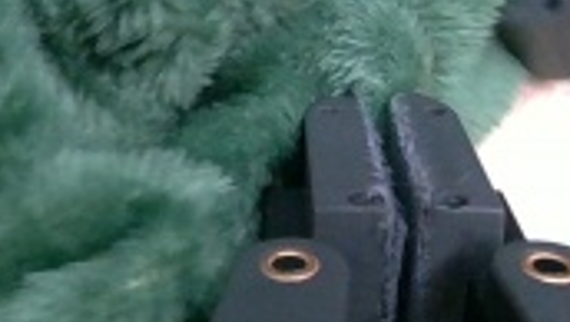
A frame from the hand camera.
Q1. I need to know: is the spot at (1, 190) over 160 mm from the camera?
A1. No

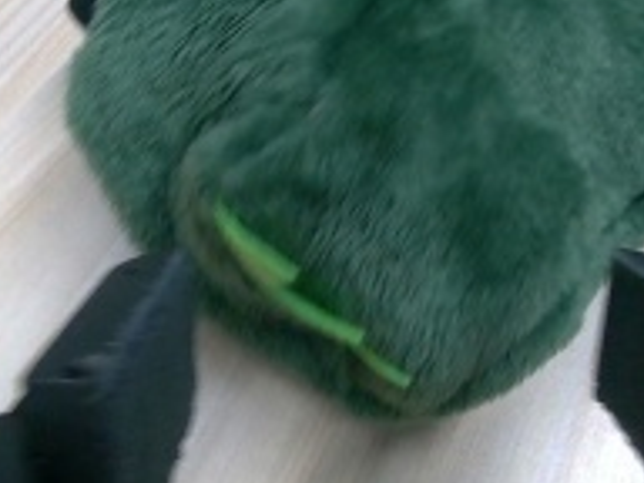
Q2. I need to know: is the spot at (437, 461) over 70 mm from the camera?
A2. Yes

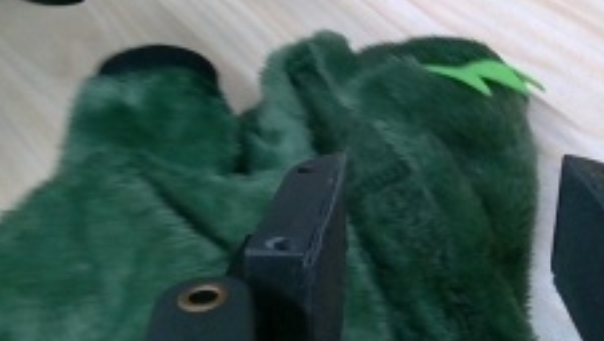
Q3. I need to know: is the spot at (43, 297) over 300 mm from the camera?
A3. No

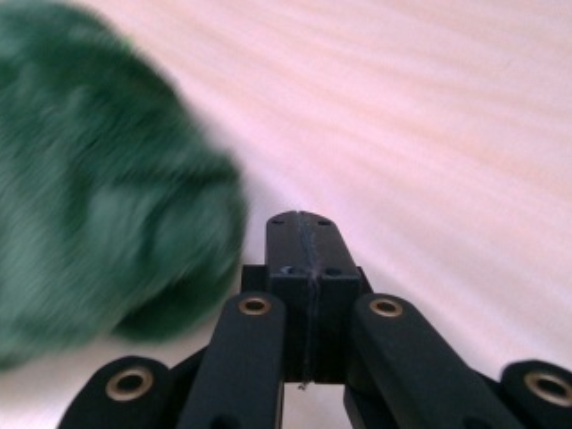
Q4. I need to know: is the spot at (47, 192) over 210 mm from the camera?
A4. No

